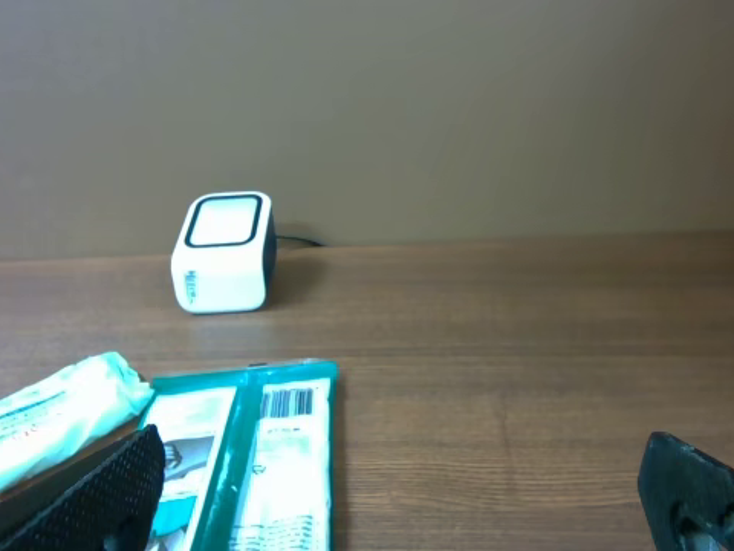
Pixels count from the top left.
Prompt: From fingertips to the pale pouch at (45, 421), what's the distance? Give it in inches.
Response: 13.3 in

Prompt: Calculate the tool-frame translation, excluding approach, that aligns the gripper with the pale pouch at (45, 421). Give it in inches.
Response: Left 9.4 in and down 6.1 in

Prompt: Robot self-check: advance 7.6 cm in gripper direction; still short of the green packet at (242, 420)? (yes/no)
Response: Yes

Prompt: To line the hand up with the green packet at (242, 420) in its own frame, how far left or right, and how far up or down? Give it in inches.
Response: Left 4.3 in and down 6.1 in

